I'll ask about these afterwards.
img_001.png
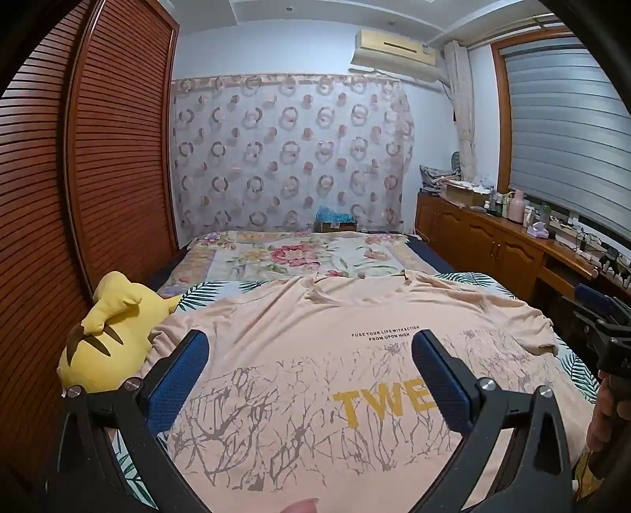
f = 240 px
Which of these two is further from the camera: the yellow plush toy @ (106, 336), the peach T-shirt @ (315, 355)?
the yellow plush toy

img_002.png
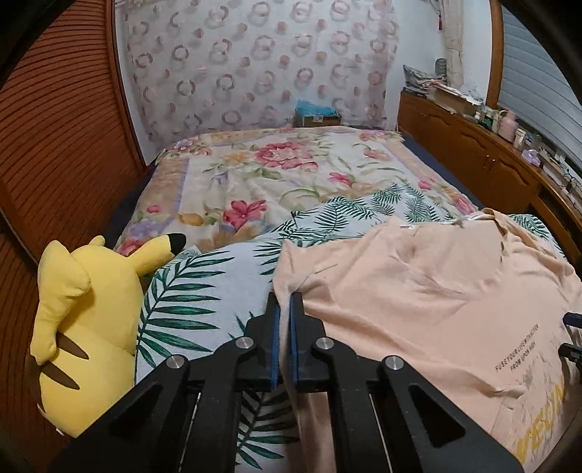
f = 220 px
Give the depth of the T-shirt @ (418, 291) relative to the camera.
about 15.1 cm

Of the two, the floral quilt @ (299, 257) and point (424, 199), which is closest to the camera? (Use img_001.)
the floral quilt @ (299, 257)

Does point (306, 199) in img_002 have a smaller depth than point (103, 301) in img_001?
nope

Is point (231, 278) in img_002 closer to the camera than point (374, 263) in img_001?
yep

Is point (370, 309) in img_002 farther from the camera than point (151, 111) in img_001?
nope

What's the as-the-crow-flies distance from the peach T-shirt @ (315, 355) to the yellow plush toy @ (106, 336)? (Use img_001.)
about 46.4 cm

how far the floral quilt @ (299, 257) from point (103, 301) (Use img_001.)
about 93.7 cm

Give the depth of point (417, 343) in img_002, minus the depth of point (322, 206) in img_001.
-203.6 cm

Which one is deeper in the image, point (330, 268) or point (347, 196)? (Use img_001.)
point (347, 196)

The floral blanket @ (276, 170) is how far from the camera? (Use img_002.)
about 80.5 cm

